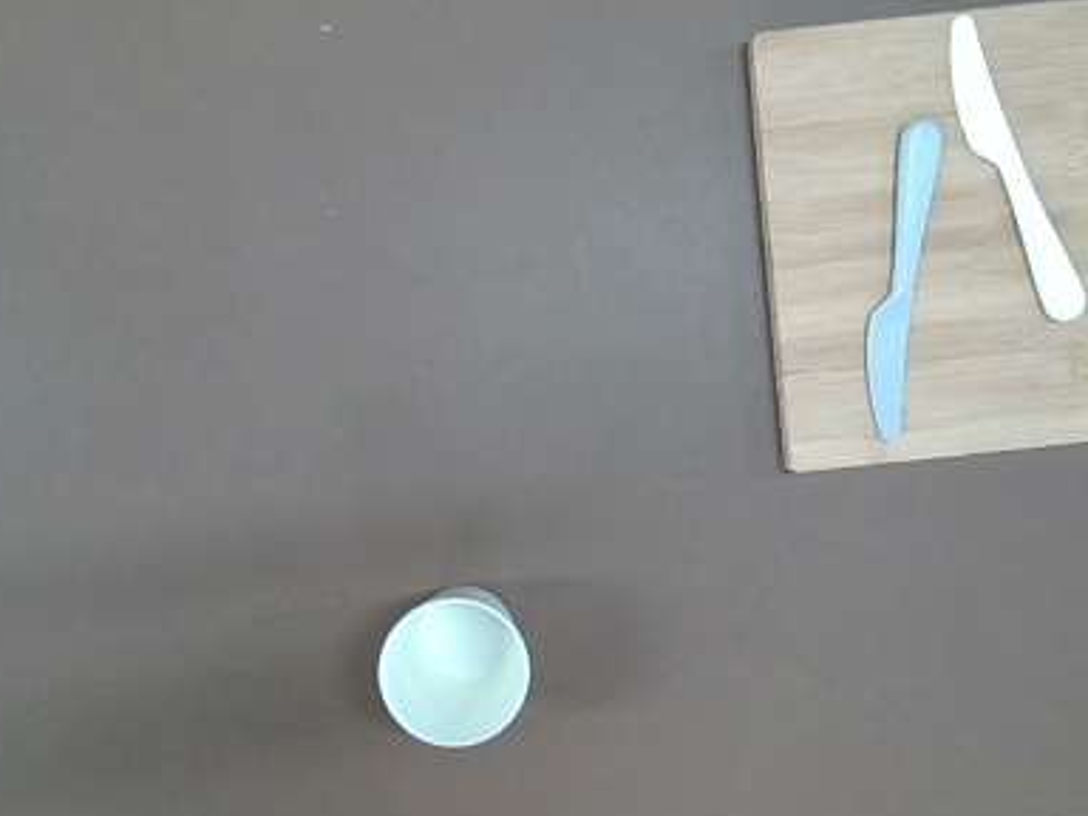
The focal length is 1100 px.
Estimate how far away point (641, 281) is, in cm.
61.2
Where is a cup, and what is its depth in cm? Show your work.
Location: (454, 655)
Edges: (385, 705), (520, 638)
Size in pixels = √((520 - 385)² + (705 - 638)²) = 151 px
True size ≈ 8.2 cm
Distance from the camera = focal length · true size / size in pixels = 1100 · 8.2 / 151 = 59.7 cm
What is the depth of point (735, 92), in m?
0.60
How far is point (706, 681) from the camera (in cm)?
63.6
